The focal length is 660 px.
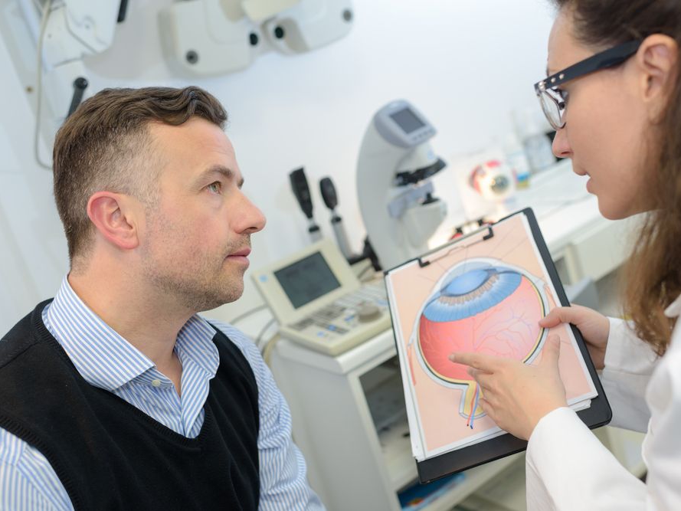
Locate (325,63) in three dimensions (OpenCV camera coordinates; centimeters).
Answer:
(-5, -62, 213)

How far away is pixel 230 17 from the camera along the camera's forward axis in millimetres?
1817

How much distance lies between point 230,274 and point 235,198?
0.42 feet

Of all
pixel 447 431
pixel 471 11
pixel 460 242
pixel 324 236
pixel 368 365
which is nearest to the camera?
pixel 447 431

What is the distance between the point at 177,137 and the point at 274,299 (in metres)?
0.67

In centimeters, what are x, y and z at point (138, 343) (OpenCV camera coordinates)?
(-32, 14, 104)

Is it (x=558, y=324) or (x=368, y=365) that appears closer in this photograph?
(x=558, y=324)

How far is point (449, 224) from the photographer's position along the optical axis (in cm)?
223

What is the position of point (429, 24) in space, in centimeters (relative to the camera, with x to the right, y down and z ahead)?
(32, -83, 237)

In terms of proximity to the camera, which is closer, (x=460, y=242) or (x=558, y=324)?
(x=558, y=324)

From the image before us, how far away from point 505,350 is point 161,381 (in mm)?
523

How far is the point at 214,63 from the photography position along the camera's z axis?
181cm

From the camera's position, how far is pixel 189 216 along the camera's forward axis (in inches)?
40.6

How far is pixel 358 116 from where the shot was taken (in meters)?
2.22

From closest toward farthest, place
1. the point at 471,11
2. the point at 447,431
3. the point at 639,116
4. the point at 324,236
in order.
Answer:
the point at 639,116
the point at 447,431
the point at 324,236
the point at 471,11

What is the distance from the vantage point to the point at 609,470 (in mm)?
751

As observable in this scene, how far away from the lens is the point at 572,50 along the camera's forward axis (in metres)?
0.79

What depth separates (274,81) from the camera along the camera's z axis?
202cm

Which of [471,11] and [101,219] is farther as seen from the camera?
[471,11]

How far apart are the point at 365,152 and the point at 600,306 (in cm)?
96

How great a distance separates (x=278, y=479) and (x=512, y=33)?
209 cm

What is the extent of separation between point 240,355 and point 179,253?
26 centimetres

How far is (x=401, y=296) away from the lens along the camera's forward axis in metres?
1.19
